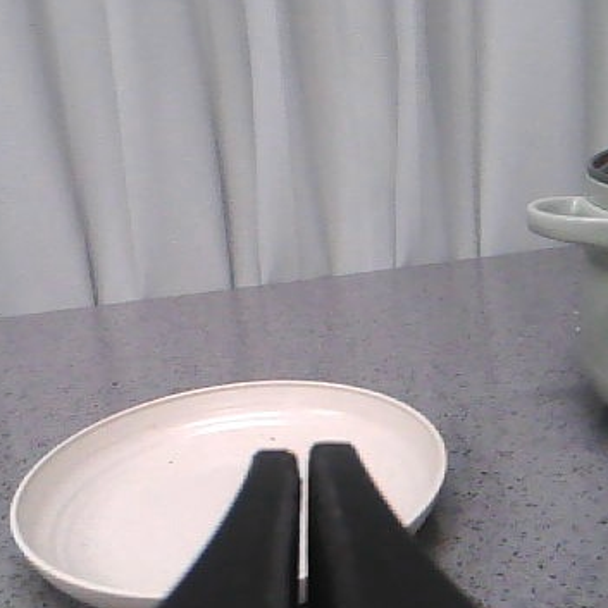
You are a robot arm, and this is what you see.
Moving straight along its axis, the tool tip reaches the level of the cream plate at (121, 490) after twenty-six centimetres.
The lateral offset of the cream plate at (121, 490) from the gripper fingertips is eight centimetres left.
